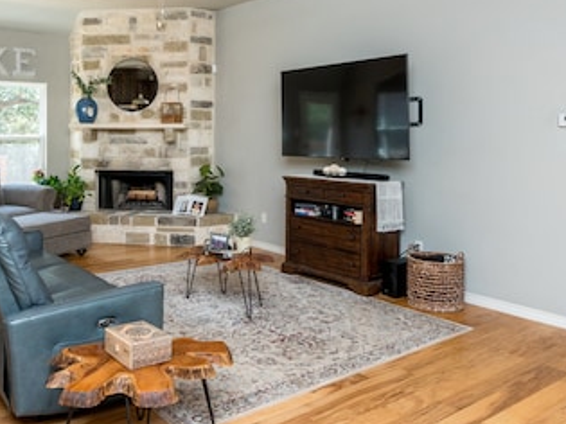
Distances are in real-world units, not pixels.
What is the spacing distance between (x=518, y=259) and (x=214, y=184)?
361 centimetres

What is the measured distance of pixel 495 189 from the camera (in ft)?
15.1

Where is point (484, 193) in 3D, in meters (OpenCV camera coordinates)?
(1.55, -0.16, 4.67)

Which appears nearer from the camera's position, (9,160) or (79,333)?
(79,333)

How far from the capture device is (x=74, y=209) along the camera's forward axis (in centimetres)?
697

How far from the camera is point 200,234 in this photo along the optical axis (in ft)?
22.4

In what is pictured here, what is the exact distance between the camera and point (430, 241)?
16.7 feet

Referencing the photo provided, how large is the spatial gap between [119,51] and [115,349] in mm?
5317

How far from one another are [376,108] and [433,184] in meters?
0.79

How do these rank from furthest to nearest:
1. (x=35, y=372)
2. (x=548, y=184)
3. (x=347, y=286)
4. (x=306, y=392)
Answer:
(x=347, y=286)
(x=548, y=184)
(x=306, y=392)
(x=35, y=372)

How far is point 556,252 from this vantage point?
4309 millimetres

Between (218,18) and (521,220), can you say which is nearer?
(521,220)

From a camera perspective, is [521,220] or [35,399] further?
[521,220]

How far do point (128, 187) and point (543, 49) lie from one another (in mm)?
4971

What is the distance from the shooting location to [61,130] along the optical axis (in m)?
7.78

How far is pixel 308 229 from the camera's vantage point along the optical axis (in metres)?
5.41

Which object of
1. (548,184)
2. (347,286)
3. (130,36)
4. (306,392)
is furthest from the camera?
(130,36)

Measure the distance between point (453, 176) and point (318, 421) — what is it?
265 cm

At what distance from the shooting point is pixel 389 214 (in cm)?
498

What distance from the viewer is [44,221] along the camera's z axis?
5.77m

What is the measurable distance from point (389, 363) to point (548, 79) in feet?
7.52

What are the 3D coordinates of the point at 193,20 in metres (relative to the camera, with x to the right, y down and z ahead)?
(-1.10, -2.34, 6.82)

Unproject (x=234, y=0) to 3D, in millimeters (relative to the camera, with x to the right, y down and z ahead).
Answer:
(-566, -2449, 6481)
